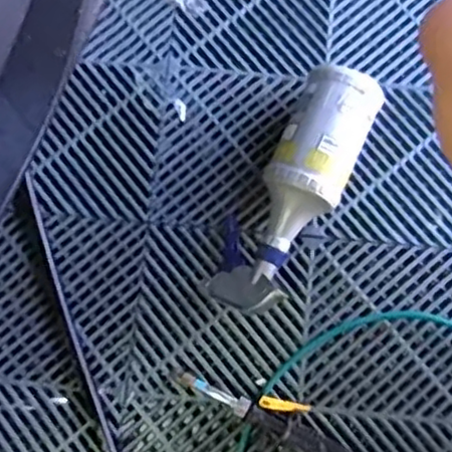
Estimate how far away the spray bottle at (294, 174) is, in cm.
79.6
